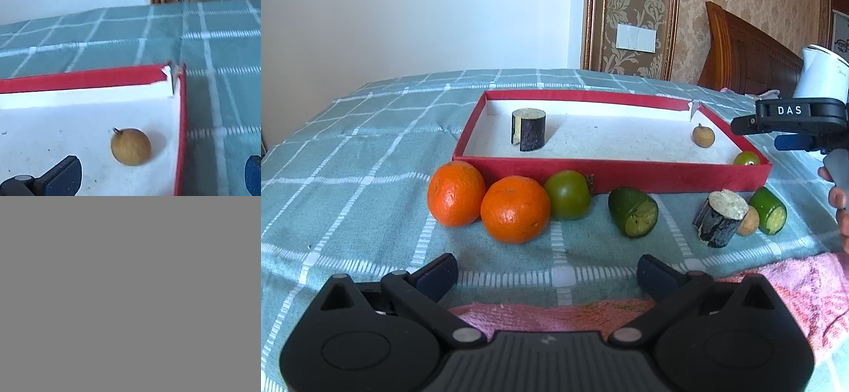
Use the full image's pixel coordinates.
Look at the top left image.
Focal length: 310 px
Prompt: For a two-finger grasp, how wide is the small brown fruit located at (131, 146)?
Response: 3.0 centimetres

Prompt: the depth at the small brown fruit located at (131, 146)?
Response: 21.2 centimetres

